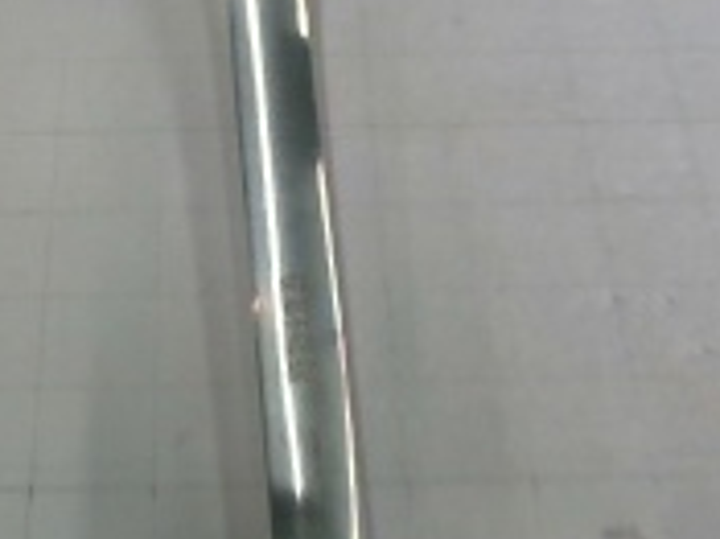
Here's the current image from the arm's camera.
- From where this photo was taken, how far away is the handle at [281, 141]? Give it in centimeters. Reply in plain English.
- Seen from the camera, the handle at [281, 141] lies at a depth of 19.8 centimeters.
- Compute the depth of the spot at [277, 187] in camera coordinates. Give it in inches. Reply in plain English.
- The camera sees the spot at [277, 187] at a depth of 7.7 inches.
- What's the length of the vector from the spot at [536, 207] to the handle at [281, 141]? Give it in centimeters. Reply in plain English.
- The real-world distance between the spot at [536, 207] and the handle at [281, 141] is approximately 5.8 centimeters.
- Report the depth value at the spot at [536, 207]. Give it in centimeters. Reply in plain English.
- In this image, the depth of the spot at [536, 207] is roughly 20.2 centimeters.
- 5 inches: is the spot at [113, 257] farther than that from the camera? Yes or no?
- Yes.
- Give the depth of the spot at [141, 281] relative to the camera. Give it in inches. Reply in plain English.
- From the viewpoint of this photo, the spot at [141, 281] is 7.3 inches away.
